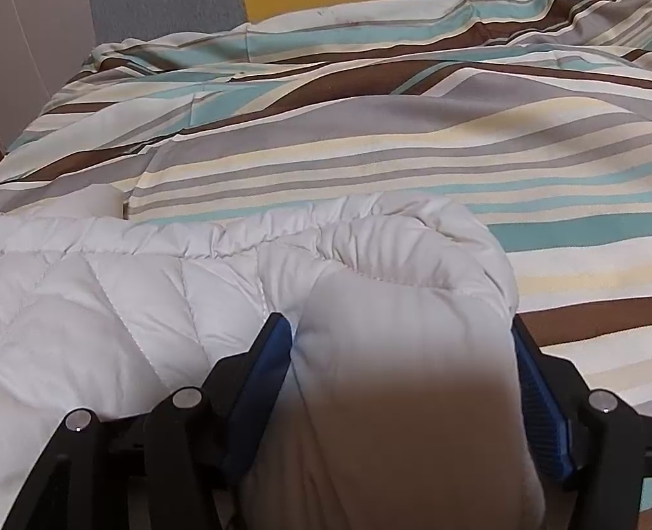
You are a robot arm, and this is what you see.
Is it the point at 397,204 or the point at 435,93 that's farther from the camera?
point at 435,93
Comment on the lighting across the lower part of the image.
A soft brownish shadow darkens the white fabric between the gripper fingers.
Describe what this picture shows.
A gripper with two black and blue fingers is positioned around a fold of white quilted fabric, with a multicoloured striped cloth spread out behind it.
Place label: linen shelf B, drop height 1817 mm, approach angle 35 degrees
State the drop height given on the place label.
The drop height is 1817 mm.
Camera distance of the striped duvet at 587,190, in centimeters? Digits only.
17.8
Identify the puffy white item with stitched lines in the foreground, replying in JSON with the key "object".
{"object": "quilted white bedding or padded fabric"}
